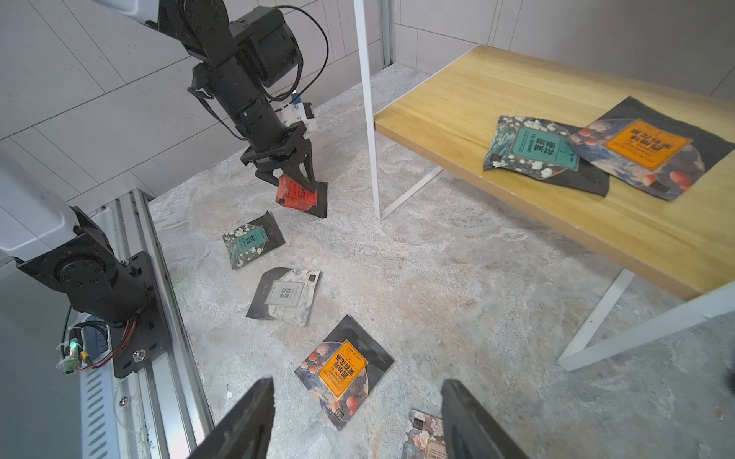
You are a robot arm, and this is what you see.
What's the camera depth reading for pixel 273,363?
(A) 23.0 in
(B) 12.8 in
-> (B) 12.8 in
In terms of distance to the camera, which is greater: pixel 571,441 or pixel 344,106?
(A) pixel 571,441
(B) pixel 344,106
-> (B) pixel 344,106
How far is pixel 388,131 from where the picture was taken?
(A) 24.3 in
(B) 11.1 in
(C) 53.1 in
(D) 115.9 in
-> (B) 11.1 in
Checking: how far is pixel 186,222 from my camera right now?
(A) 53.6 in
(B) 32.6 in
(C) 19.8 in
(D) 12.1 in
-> (C) 19.8 in
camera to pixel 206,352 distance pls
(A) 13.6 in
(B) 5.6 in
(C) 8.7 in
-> (A) 13.6 in
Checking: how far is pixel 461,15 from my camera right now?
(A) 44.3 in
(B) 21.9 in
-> (B) 21.9 in
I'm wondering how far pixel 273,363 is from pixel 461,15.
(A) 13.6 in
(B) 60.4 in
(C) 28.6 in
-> (C) 28.6 in
